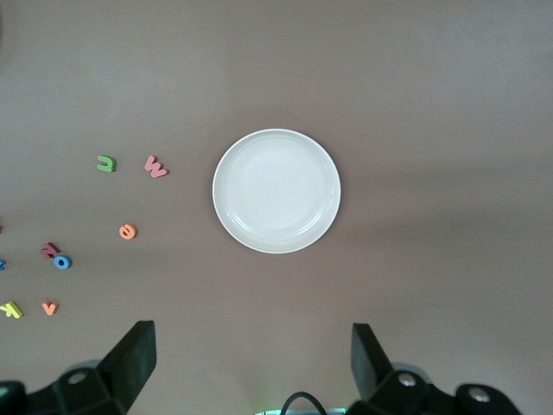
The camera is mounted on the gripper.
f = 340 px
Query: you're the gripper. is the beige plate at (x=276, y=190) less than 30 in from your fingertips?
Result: Yes.
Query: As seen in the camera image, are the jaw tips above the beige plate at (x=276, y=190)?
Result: No.
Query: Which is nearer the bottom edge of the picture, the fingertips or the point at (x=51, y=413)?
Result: The point at (x=51, y=413).
